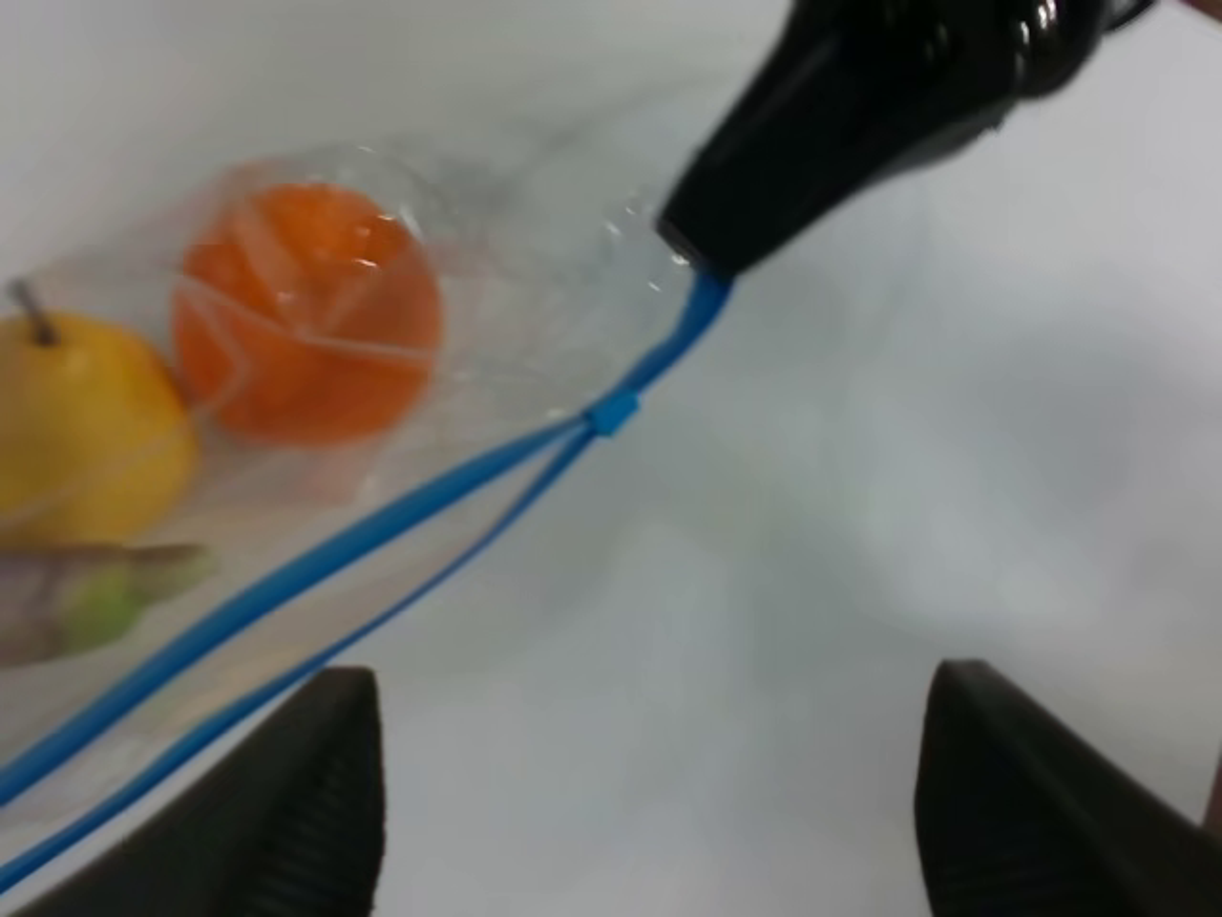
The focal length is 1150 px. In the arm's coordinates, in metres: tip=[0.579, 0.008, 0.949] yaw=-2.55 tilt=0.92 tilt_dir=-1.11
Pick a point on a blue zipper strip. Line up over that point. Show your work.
Blue zipper strip: pixel (384, 537)
Where the gripper would land: below the image
Error right in the image ≈ -0.041 m
Error up in the image ≈ 0.108 m
Image right, in the arm's axes = (cos(yaw), sin(yaw)) = (cos(-2.55), sin(-2.55)) = (-0.830, -0.558)
Image up, in the arm's axes = (-sin(yaw), cos(yaw)) = (0.558, -0.830)
Move = error right × image right + error up × image up = -0.041 × (-0.830, -0.558) + 0.108 × (0.558, -0.830) = (0.094, -0.067) m
New position = tip + move = (0.579, 0.008) + (0.094, -0.067) = (0.673, -0.059) m
Distance to move = √(0.094² + (-0.067)²) = 0.115 m
Already lined up (within 0.02 m)? 0.115 ≥ 0.02, so no
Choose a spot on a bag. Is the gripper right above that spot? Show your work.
Bag: pixel (480, 325)
Where the gripper would land: below the image
Error right in the image ≈ -0.017 m
Error up in the image ≈ 0.184 m
Image right, in the arm's axes = (cos(yaw), sin(yaw)) = (cos(-2.55), sin(-2.55)) = (-0.830, -0.558)
Image up, in the arm's axes = (-sin(yaw), cos(yaw)) = (0.558, -0.830)
Move = error right × image right + error up × image up = -0.017 × (-0.830, -0.558) + 0.184 × (0.558, -0.830) = (0.117, -0.143) m
New position = tip + move = (0.579, 0.008) + (0.117, -0.143) = (0.696, -0.135) m
Distance to move = √(0.117² + (-0.143)²) = 0.185 m
Lined up (within 0.02 m)? 0.185 ≥ 0.02, so no
